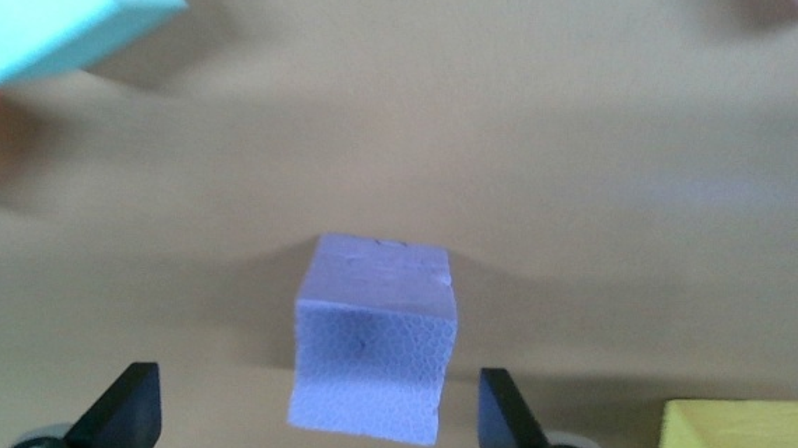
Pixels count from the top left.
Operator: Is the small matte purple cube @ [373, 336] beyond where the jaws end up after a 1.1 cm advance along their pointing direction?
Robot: yes
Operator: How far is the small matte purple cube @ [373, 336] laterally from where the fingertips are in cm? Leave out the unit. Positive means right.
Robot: +1.7
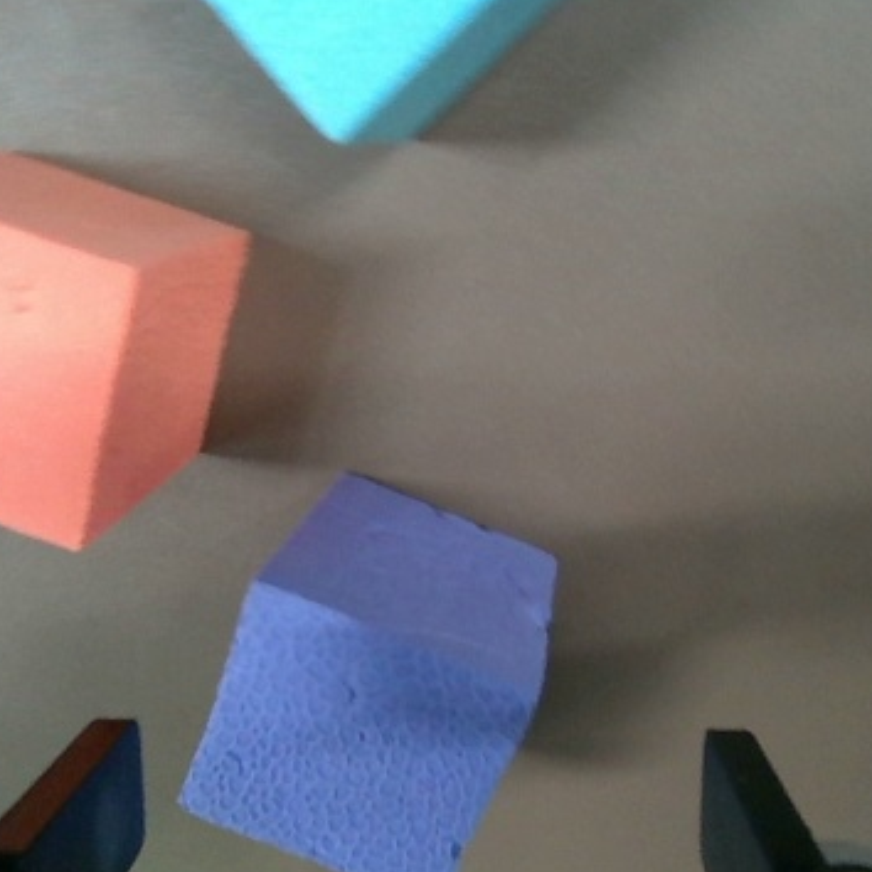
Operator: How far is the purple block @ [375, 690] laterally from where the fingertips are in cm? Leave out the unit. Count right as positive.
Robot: -1.1
